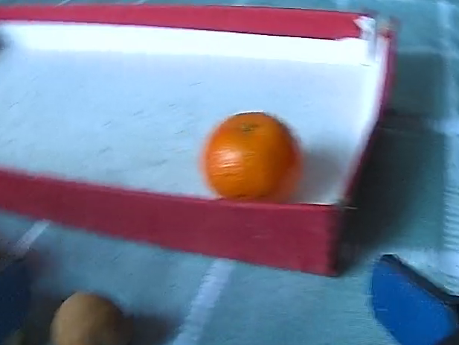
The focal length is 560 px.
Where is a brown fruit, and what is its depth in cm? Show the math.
Pixel: (88, 329)
Endpoints: (51, 321), (133, 340)
Apparent size = sqrt((133 - 51)^2 + (340 - 321)^2) = 84 px
Actual size ≈ 2.8 cm
Distance = focal length * actual size / apparent size = 560 * 2.8 / 84 = 18.7 cm
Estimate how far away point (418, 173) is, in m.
0.255
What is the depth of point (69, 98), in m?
0.347
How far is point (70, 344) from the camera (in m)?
0.172
